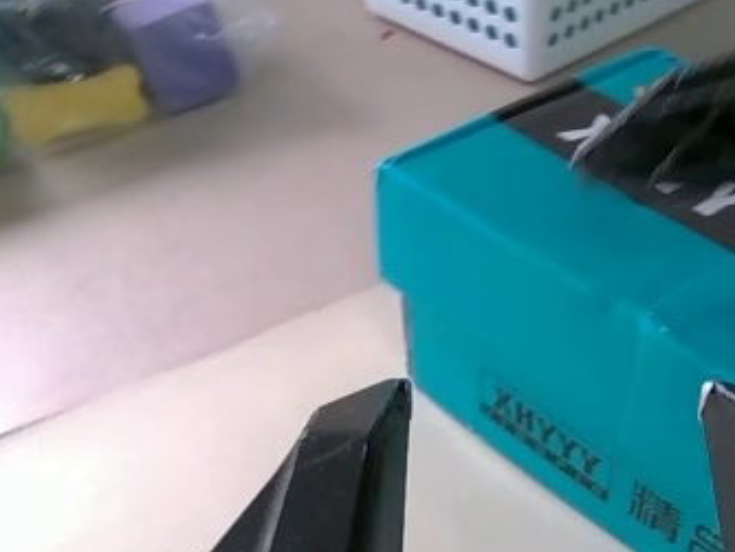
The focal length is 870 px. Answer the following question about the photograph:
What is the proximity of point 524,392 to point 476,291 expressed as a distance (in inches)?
1.29

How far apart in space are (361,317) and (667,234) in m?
0.14

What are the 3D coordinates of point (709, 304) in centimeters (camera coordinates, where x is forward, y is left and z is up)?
(19.6, -8.0, -0.6)

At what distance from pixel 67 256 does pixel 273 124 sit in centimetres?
12.5

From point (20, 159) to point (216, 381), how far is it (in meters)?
0.19

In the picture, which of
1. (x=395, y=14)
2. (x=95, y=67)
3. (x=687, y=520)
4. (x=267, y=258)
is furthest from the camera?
(x=395, y=14)

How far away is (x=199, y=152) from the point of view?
0.44 m

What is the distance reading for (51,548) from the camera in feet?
0.90

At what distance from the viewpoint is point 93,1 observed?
0.43 meters

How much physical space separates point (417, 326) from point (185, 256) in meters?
0.13

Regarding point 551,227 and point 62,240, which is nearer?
point 551,227

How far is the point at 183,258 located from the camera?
0.38 m

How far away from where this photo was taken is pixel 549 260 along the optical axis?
21.5cm

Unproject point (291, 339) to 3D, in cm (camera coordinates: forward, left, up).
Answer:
(32.8, 2.8, -2.5)

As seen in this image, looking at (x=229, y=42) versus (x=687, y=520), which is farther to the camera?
(x=229, y=42)

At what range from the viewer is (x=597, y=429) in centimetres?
22.5

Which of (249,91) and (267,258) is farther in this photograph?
(249,91)

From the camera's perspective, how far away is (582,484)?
242mm

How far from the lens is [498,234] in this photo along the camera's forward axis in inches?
8.93

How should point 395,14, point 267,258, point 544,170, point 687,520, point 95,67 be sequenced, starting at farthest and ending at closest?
point 395,14 → point 95,67 → point 267,258 → point 544,170 → point 687,520

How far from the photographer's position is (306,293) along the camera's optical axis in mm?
348

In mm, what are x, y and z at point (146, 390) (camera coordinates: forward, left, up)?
(319, 79, -42)

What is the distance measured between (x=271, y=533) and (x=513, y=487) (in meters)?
0.20
